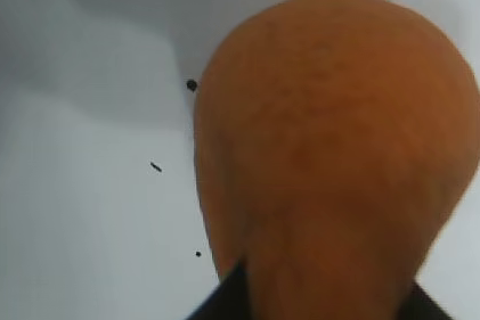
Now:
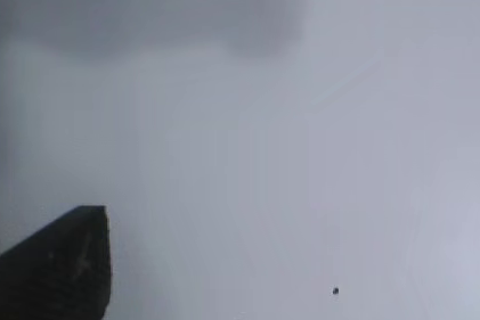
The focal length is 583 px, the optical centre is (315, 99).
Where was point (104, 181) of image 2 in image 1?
out of view
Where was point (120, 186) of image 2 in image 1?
out of view
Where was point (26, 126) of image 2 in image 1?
out of view
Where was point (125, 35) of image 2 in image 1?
out of view
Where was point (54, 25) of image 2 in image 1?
out of view
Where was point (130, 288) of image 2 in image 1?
out of view
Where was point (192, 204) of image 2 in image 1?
out of view
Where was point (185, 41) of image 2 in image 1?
out of view
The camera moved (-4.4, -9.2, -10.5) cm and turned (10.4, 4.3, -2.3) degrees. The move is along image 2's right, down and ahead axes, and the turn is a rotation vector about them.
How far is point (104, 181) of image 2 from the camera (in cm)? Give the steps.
Same point in image 1: out of view, so can't triangulate
Depth by eye ≈ 27.1 cm
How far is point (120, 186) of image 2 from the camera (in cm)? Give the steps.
Same point in image 1: out of view, so can't triangulate
Depth by eye ≈ 27.1 cm
